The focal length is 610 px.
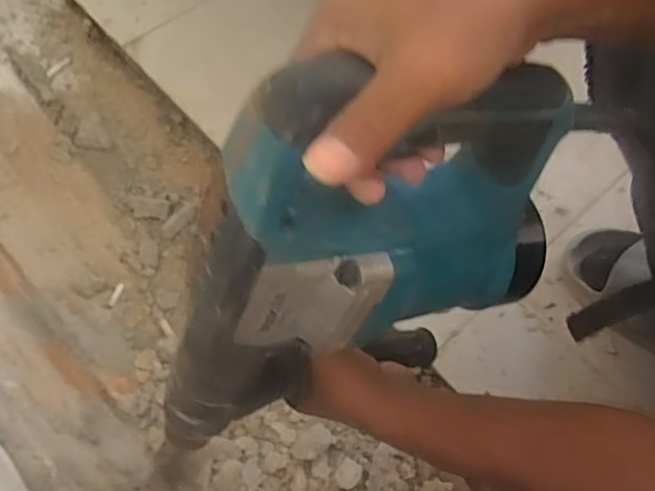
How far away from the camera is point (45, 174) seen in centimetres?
82.1

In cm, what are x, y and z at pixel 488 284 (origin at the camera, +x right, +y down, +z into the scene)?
(10.7, 2.6, 39.8)

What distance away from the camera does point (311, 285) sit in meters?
0.322

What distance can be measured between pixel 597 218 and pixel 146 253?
55.2 centimetres

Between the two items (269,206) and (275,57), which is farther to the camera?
(275,57)

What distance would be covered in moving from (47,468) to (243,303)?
0.241m

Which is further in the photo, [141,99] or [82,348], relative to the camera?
[141,99]

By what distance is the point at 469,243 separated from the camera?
1.161 ft

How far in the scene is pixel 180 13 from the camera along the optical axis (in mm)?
883

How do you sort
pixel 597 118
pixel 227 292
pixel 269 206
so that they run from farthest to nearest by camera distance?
pixel 597 118 > pixel 227 292 > pixel 269 206

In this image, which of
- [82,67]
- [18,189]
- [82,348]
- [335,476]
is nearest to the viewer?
[335,476]

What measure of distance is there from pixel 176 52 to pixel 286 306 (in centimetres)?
63.9

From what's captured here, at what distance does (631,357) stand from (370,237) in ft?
1.515

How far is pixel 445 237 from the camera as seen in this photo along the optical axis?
342 millimetres

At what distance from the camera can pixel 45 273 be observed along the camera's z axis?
0.756m

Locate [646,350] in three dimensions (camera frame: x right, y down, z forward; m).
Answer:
(0.345, 0.114, 0.639)

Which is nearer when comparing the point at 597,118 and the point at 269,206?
the point at 269,206

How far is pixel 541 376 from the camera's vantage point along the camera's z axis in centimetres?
63.9

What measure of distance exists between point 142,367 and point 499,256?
0.461 m

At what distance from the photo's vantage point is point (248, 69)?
84.2 centimetres

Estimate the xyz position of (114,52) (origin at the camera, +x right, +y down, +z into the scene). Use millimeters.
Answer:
(-310, -282, 900)

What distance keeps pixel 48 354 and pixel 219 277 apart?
1.286 feet

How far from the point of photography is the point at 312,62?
24.3 cm
